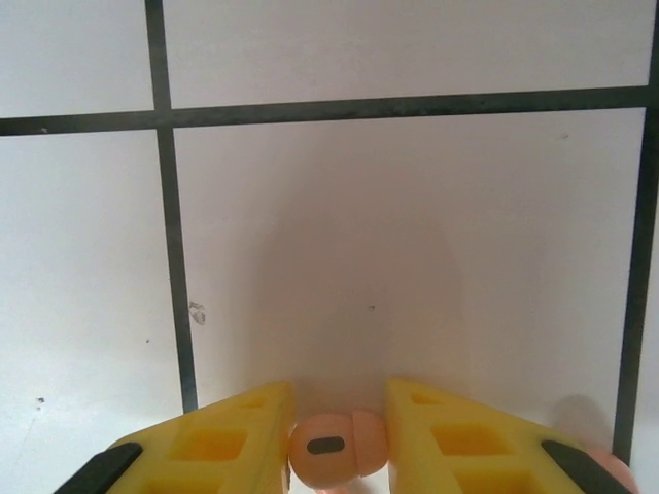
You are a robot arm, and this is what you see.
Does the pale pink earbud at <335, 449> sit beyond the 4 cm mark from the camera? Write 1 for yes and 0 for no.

1

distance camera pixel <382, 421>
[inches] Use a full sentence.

The range from the camera to pixel <382, 421> is 3.6 in.

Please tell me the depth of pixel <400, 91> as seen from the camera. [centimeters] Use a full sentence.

From the viewpoint of this photo, pixel <400, 91> is 8.2 cm away.

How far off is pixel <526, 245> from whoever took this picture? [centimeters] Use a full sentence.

Pixel <526, 245> appears at a camera distance of 8.4 cm.

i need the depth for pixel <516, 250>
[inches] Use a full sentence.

Looking through the camera, pixel <516, 250> is about 3.3 in away.

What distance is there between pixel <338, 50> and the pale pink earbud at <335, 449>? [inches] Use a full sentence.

Pixel <338, 50> and the pale pink earbud at <335, 449> sit about 3.2 in from each other.

